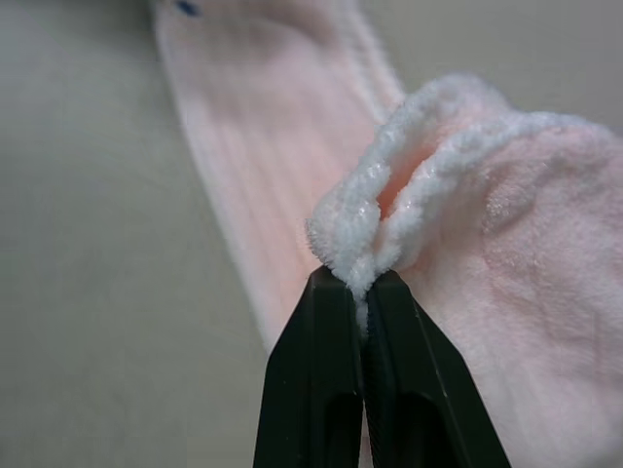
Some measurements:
The scene depth at pixel [498, 262] is 10.9 cm.
In the depth comparison of pixel [268, 75] and pixel [494, 123], the closer one is pixel [494, 123].
Measured from the camera, pixel [545, 351] is 10.8 cm away.
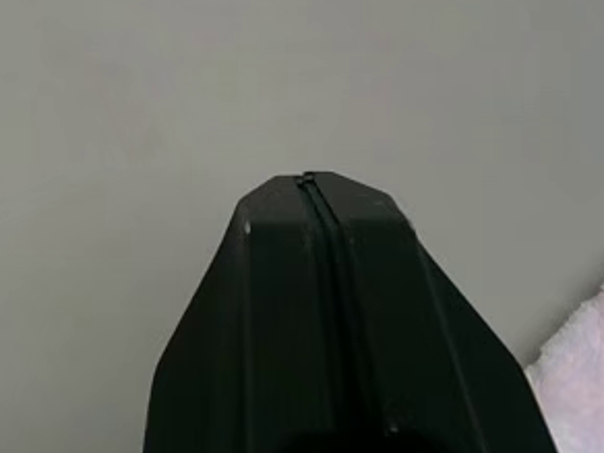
The scene depth at pixel [164, 429] is 6.6 cm.
In the depth comparison of pixel [590, 311] and pixel [394, 363], the closer one is pixel [394, 363].
Measured from the camera, pixel [363, 385] is 6.5 cm away.
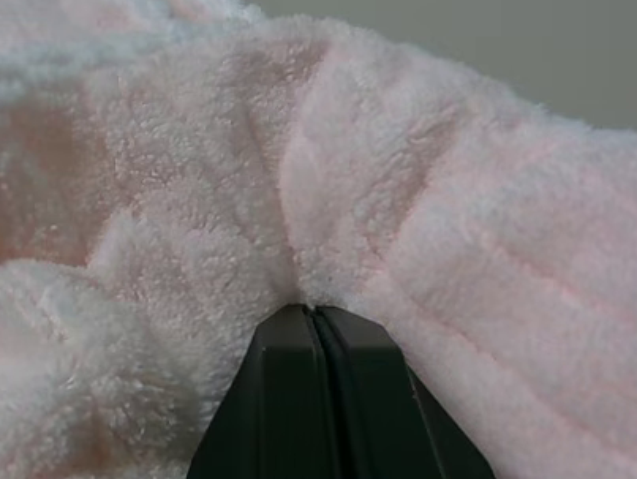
The scene depth at pixel [430, 380] is 8.7 cm.
In the depth comparison of pixel [283, 190] and pixel [138, 356], the closer one is pixel [138, 356].
Measured from the camera, pixel [340, 448] is 6.7 cm away.
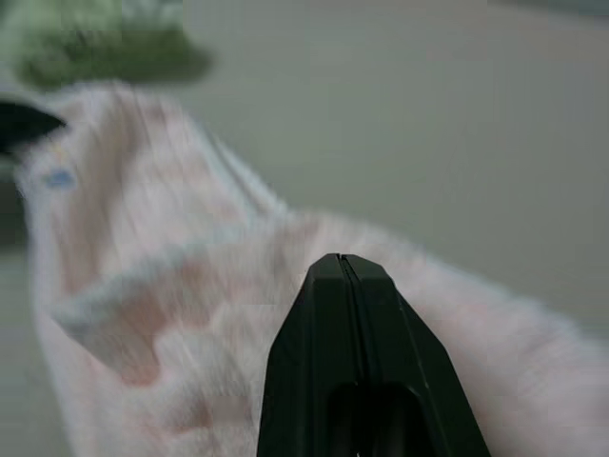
The scene depth at pixel [150, 103] is 23.5 cm.
In the depth comparison of pixel [120, 135] and pixel [284, 388], the closer one is pixel [284, 388].
Measured from the camera, pixel [328, 347] is 6.2 cm away.
